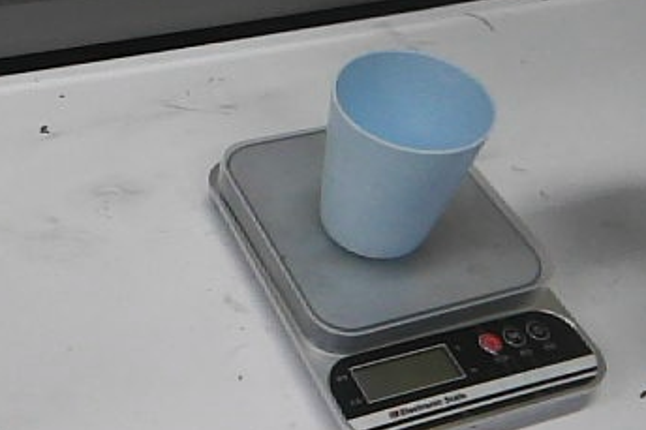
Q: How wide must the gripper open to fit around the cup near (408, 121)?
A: approximately 6.7 cm
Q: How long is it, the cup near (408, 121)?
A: approximately 10.1 cm
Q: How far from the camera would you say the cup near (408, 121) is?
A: approximately 45.8 cm
